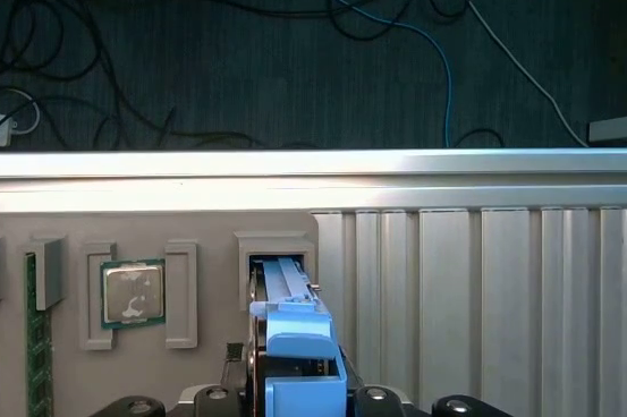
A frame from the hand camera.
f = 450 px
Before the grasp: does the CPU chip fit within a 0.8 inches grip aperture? No.
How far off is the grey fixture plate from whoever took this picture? 10 inches.
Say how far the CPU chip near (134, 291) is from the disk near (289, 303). 6 inches.
